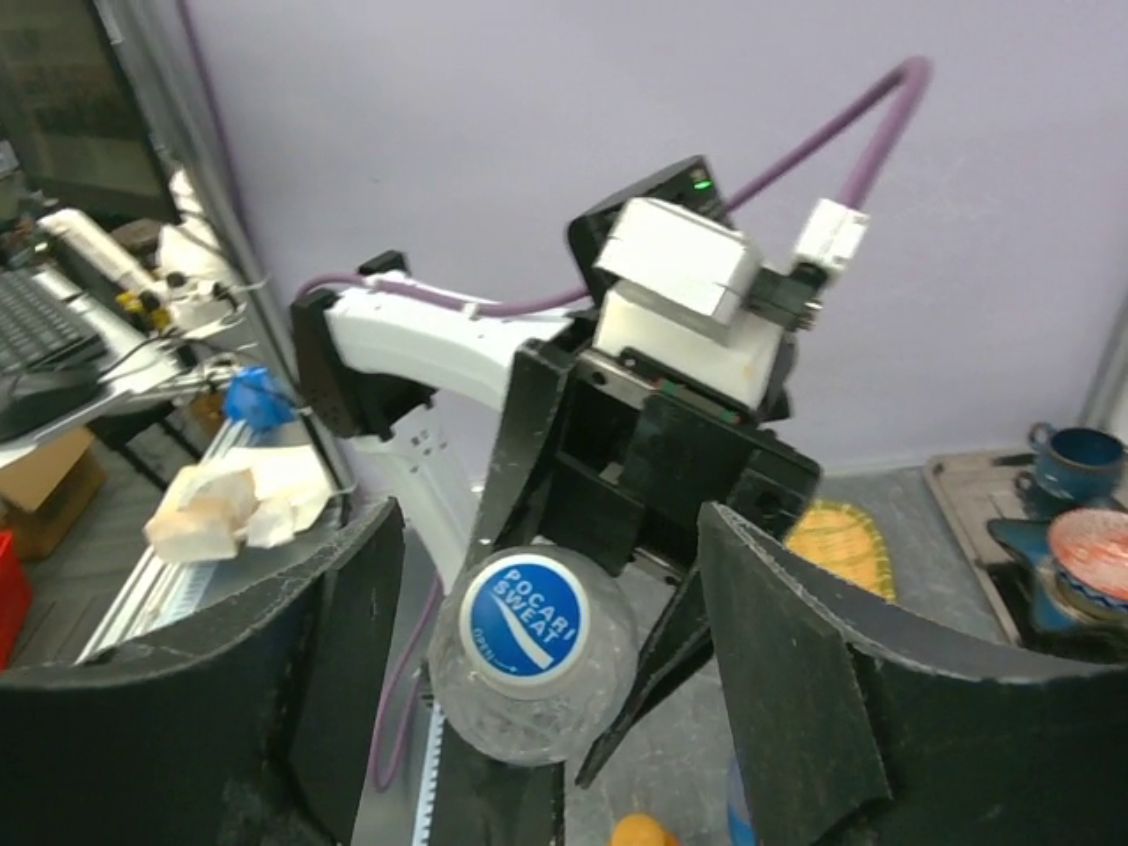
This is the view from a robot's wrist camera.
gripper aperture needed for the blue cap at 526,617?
Roughly 0.029 m
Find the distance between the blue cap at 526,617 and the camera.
Roughly 0.149 m
